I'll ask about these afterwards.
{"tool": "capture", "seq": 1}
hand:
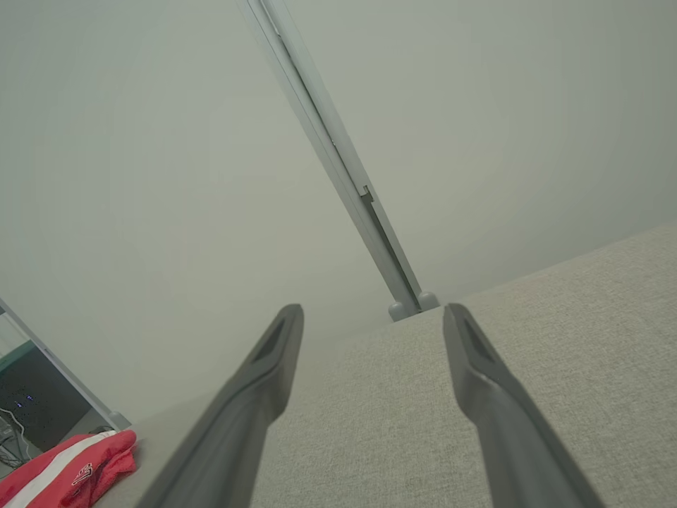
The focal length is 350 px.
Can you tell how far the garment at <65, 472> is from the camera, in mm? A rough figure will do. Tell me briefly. It's roughly 427 millimetres from the lens.
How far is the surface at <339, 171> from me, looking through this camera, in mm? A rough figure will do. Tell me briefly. About 696 millimetres from the camera.
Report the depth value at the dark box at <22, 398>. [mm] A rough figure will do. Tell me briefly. About 1598 millimetres.
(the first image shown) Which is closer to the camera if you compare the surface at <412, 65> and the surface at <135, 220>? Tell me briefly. Looks like the surface at <412, 65>.
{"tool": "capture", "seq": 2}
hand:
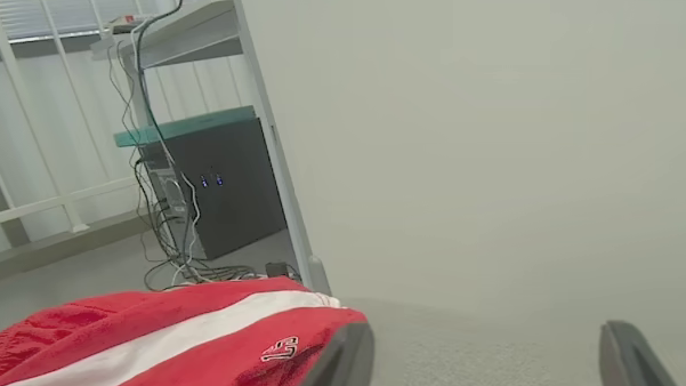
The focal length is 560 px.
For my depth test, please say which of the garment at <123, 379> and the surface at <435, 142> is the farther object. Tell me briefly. My answer is the surface at <435, 142>.
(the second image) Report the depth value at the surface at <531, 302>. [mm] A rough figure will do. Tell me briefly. 786 millimetres, roughly.
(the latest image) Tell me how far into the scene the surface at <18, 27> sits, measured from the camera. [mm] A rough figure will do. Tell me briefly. 2604 millimetres, roughly.
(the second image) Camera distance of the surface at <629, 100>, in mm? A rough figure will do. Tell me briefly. Roughly 611 millimetres from the viewpoint.
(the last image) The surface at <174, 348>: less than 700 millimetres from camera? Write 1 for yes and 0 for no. 1
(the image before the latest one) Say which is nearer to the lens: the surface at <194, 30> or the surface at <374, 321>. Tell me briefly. The surface at <194, 30>, it seems.
